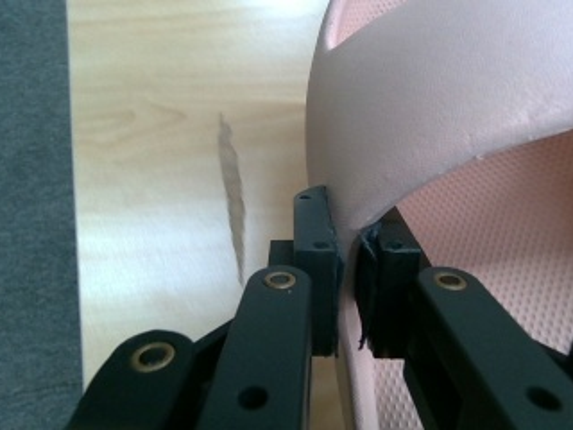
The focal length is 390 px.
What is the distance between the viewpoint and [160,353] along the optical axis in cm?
6.2

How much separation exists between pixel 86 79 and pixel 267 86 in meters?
0.096

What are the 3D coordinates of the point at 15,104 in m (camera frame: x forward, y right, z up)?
(0.889, -0.607, 0.247)

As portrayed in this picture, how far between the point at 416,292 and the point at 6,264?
924 millimetres

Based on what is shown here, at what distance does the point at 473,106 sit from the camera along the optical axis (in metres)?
0.075

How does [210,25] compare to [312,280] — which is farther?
[210,25]

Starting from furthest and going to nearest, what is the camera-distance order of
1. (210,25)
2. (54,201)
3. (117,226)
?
(54,201)
(210,25)
(117,226)

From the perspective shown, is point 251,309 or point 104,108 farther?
point 104,108

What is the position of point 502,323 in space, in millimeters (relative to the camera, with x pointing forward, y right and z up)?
(62, 35, -18)

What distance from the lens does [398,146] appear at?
0.082 metres

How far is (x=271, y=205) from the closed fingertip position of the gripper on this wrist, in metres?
0.096

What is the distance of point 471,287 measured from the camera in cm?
7.1

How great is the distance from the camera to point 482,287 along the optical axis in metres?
0.071

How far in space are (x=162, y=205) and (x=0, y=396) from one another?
777mm

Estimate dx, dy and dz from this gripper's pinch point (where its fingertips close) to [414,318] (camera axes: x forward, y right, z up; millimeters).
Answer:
(-35, 11, -19)

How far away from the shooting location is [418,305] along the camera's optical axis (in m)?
0.073

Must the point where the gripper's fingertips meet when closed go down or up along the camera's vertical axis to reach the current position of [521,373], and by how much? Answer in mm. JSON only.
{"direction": "down", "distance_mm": 20}

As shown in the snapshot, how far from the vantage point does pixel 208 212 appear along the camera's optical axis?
7.74 inches

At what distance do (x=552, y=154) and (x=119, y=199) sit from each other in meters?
0.206

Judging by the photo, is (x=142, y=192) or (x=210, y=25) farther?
(x=210, y=25)

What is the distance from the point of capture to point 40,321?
0.766 meters

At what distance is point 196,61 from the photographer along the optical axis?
223mm

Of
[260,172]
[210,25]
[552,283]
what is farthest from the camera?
[210,25]

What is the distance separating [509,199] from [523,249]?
0.024m

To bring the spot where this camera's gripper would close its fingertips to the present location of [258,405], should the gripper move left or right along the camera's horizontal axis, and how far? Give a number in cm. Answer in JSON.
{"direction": "left", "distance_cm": 1.8}

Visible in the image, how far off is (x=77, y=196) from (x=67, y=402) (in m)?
0.720

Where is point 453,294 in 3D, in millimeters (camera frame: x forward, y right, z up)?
(69, 30, -14)
